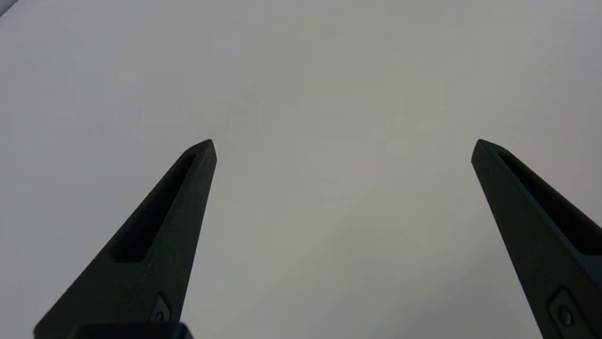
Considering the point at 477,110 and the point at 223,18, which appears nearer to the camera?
the point at 477,110

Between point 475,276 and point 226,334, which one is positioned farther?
point 226,334

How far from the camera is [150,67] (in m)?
0.333

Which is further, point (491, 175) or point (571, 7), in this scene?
point (571, 7)

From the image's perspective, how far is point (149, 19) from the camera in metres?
0.347

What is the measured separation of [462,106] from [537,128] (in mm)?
51

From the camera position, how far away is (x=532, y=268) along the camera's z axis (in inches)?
3.35

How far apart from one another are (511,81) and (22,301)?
16.90 inches

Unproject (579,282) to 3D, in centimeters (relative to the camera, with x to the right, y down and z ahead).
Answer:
(5.8, 2.3, 6.8)

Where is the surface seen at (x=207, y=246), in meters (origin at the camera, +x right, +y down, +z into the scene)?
(-0.072, 0.060, 0.276)

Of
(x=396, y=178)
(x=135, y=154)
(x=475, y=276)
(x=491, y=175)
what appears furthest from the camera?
(x=135, y=154)

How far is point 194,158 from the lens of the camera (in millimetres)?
110

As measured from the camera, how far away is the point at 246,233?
27.0cm

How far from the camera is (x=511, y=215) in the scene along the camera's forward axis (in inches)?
3.72

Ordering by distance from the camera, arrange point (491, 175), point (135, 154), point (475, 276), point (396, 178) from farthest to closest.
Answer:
point (135, 154)
point (396, 178)
point (475, 276)
point (491, 175)

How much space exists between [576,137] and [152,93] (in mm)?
338

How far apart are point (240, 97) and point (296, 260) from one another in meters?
0.142

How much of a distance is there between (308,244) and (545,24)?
0.235 meters

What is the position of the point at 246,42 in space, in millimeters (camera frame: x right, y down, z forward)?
(-48, -112, 310)

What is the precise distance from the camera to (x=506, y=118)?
23.4 cm

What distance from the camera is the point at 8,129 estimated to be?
0.363m

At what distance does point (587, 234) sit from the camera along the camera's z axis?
0.076 meters
